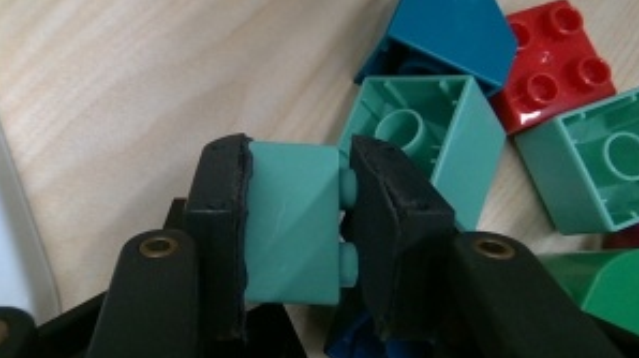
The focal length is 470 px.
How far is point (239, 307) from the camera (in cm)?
7.9
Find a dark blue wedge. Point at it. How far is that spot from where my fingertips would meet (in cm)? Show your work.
Where the fingertips would meet: pixel (298, 183), depth ≈ 11.4 cm
Dark blue wedge: pixel (449, 18), depth ≈ 11.7 cm
Forward = object depth - fingertip depth = 11.7 - 11.4 = 0.3 cm
Right of the fingertips ≈ 3.8 cm
Down from the fingertips ≈ -4.1 cm
Total distance = sqrt(forward^2 + right^2 + down^2) = sqrt(0.3^2 + 3.8^2 + (-4.1)^2) = 5.6 cm
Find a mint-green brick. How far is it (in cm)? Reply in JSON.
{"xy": [292, 221], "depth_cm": 8.7}
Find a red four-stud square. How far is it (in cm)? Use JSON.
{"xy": [554, 61], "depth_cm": 12.9}
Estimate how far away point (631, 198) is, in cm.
12.3
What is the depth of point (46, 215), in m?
0.130
